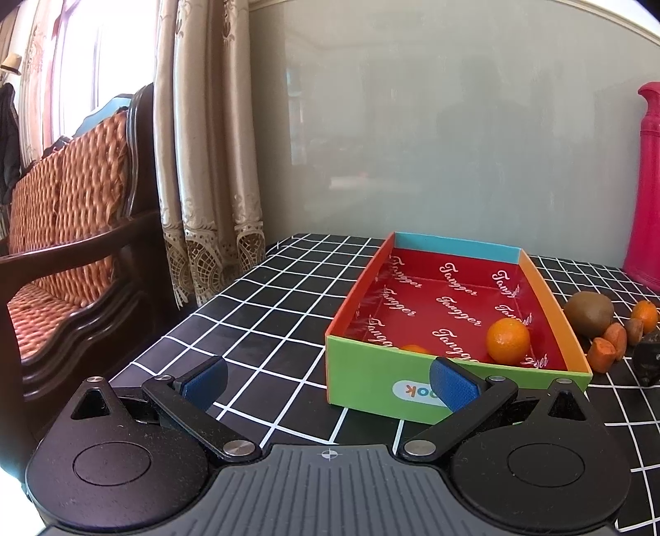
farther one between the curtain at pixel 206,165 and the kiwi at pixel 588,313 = The curtain.
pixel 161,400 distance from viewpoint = 7.5 cm.
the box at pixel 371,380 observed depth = 17.4 cm.
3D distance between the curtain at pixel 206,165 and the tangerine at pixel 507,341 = 54.7 cm.
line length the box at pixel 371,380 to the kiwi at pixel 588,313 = 24.2 cm.
